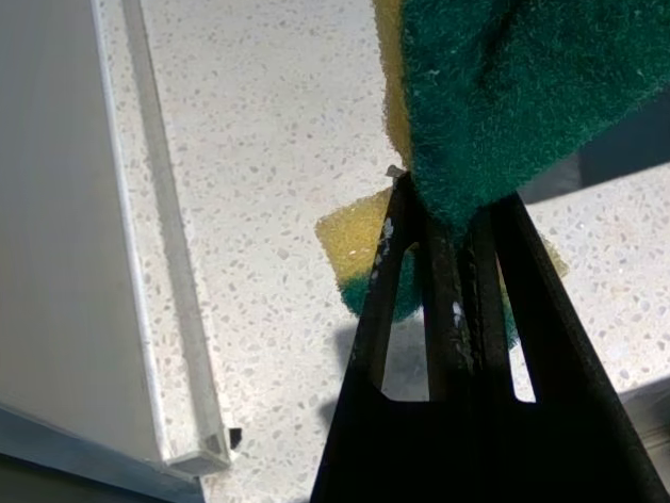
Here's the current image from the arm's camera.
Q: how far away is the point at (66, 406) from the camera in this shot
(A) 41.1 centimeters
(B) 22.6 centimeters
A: B
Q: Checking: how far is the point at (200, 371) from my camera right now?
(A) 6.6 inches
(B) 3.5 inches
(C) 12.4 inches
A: C
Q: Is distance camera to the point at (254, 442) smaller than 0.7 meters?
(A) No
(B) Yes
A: B
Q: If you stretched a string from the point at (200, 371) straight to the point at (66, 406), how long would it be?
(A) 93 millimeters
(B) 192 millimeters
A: A
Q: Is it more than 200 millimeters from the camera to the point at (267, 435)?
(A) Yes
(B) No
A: A
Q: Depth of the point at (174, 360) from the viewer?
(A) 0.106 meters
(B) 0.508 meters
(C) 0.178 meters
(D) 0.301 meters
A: D
